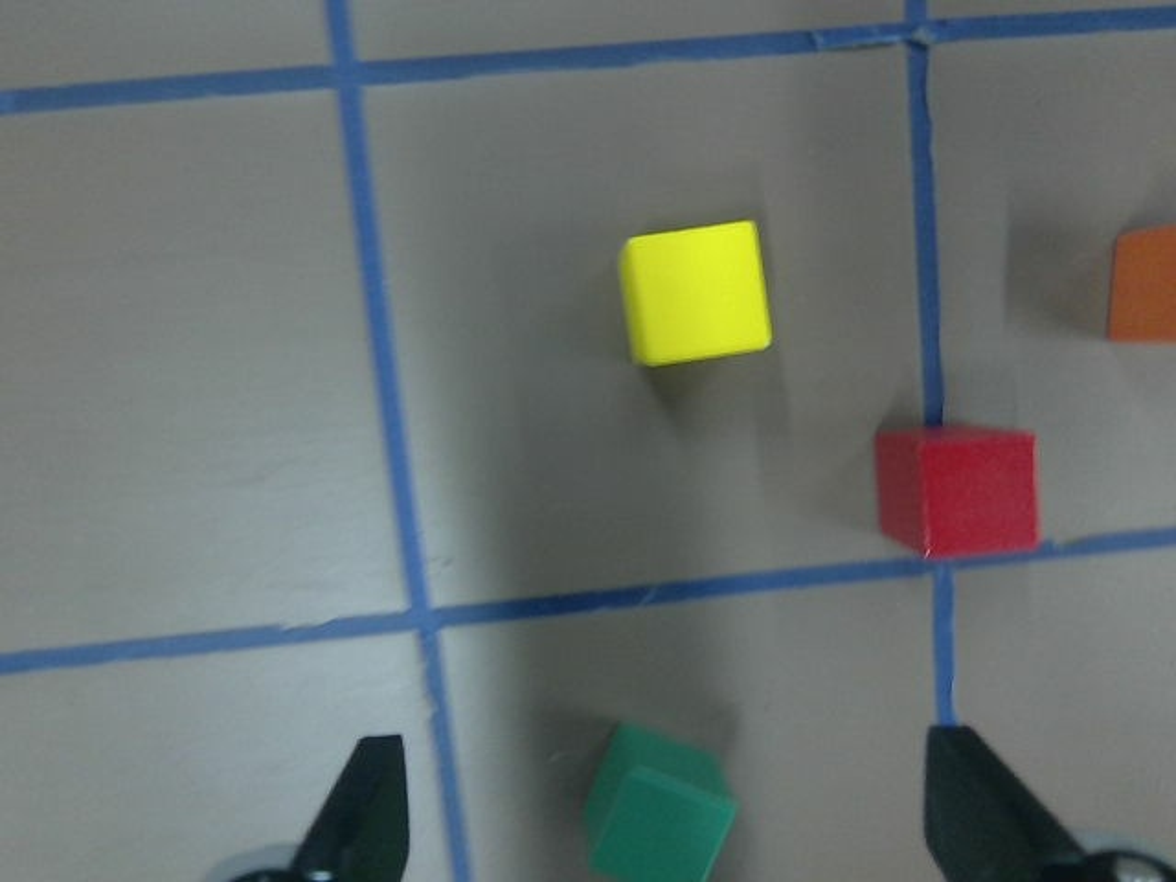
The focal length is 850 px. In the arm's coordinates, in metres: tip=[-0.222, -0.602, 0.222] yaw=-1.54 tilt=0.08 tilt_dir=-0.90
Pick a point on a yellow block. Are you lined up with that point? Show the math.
Yellow block: at (691, 283)
Where the gripper would land: (590, 539)
Offset right in the picture ≈ 0.039 m
Offset up in the picture ≈ 0.109 m
Picture right, in the arm's axes = (cos(yaw), sin(yaw)) = (cos(-1.54), sin(-1.54)) = (0.031, -1.000)
Picture up, in the arm's axes = (-sin(yaw), cos(yaw)) = (1.000, 0.031)
Move = offset right * picture right + offset up * picture up = 0.039 * (0.031, -1.000) + 0.109 * (1.000, 0.031) = (0.110, -0.036) m
Target = tip + move = (-0.222, -0.602) + (0.110, -0.036) = (-0.112, -0.638) m
Length of the move = sqrt(0.110^2 + (-0.036)^2) = 0.116 m
Lined up (within 0.02 m)? 0.116 >= 0.02, so no
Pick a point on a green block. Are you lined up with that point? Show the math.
Green block: at (658, 813)
Where the gripper would land: (590, 539)
Offset right in the picture ≈ 0.024 m
Offset up in the picture ≈ -0.108 m
Picture right, in the arm's axes = (cos(yaw), sin(yaw)) = (cos(-1.54), sin(-1.54)) = (0.031, -1.000)
Picture up, in the arm's axes = (-sin(yaw), cos(yaw)) = (1.000, 0.031)
Move = offset right * picture right + offset up * picture up = 0.024 * (0.031, -1.000) + (-0.108) * (1.000, 0.031) = (-0.107, -0.027) m
Target = tip + move = (-0.222, -0.602) + (-0.107, -0.027) = (-0.329, -0.629) m
Length of the move = sqrt((-0.107)^2 + (-0.027)^2) = 0.110 m
Lined up (within 0.02 m)? 0.110 >= 0.02, so no
